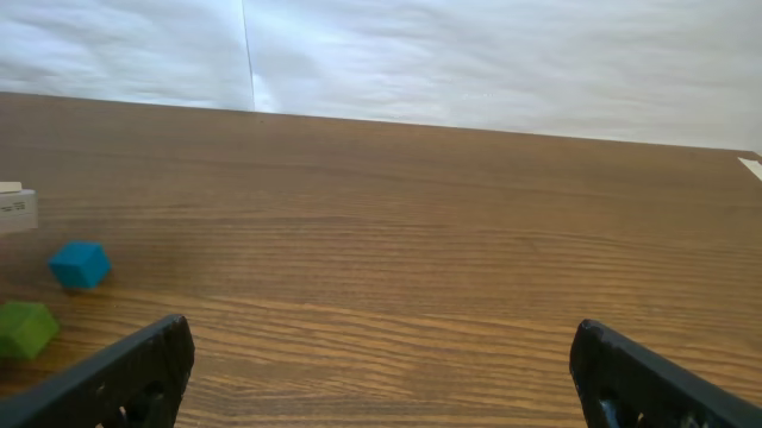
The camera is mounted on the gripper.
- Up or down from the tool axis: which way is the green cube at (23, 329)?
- It's down.
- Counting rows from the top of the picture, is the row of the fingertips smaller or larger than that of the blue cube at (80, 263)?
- The row number is larger for the fingertips.
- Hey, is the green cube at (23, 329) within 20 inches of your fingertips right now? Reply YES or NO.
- YES
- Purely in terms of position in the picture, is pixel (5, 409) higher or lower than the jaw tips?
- Pixel (5, 409) is lower in the picture.
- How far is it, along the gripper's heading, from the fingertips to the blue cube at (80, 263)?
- Around 17.5 centimetres forward.
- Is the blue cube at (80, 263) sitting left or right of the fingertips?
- Should be left.
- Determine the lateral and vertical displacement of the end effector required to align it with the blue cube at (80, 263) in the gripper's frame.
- It's 24.0 centimetres left and 10.3 centimetres down in the gripper's frame.
